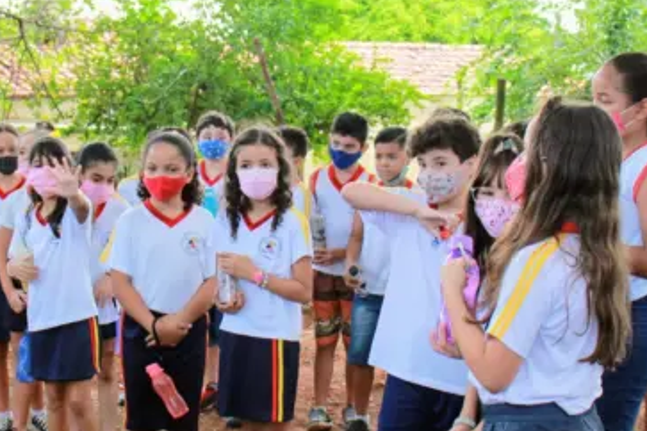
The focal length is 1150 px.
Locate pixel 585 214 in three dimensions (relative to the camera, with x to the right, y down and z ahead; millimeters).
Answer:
(682, 0, 3114)

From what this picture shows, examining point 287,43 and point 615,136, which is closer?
point 615,136

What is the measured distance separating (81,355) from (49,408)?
34 cm

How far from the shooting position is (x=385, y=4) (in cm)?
6233

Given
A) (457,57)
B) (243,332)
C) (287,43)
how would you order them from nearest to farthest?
(243,332), (287,43), (457,57)

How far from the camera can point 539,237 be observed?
3.11 m

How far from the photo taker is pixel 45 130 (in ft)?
22.9

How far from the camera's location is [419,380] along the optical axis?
167 inches

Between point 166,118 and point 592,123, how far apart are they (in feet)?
36.6

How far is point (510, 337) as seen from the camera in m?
3.03

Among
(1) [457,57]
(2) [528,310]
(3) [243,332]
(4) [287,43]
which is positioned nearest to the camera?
(2) [528,310]

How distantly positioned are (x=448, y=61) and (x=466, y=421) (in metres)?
32.4

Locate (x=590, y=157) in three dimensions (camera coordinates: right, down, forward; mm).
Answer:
(697, -150, 3128)

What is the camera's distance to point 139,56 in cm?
1477

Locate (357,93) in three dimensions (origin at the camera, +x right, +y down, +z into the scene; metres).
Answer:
(0.41, -1.51, 14.50)

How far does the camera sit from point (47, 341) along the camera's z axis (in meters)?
5.43

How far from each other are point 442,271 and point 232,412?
1785 mm

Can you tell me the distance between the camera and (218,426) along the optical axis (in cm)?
745

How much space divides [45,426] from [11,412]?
0.39m

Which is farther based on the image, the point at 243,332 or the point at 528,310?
the point at 243,332

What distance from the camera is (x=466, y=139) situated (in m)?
4.39

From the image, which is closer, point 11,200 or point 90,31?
point 11,200

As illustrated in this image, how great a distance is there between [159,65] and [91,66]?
3.61 feet
